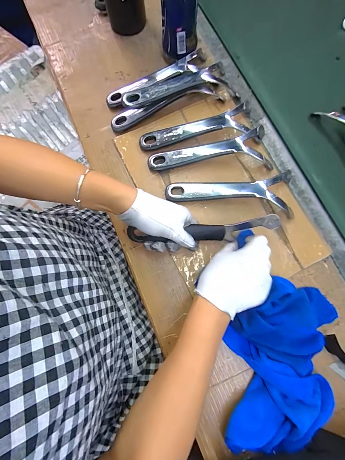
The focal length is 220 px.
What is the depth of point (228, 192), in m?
0.37
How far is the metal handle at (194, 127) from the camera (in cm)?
41.1
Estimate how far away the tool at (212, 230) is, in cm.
35.3
